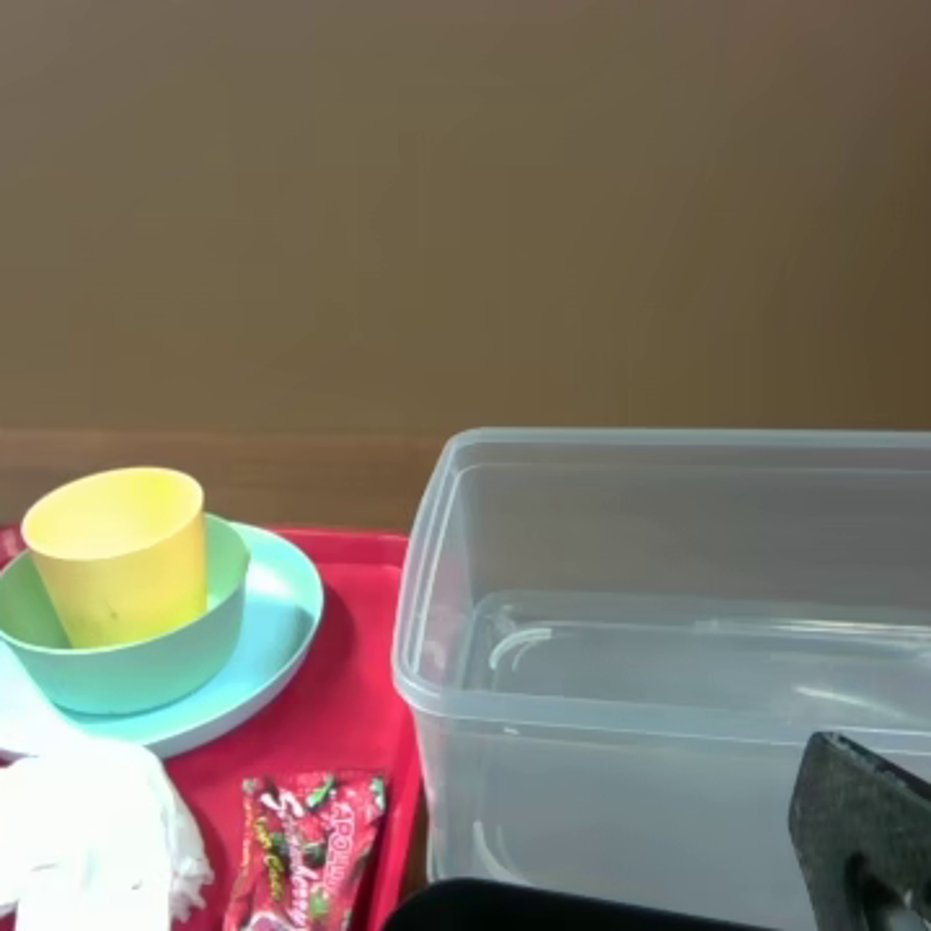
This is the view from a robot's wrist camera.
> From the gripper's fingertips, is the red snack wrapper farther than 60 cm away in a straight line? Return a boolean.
False
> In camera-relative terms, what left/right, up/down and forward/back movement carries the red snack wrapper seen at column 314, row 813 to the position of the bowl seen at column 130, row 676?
7.8 cm left, then 4.2 cm up, then 3.3 cm forward.
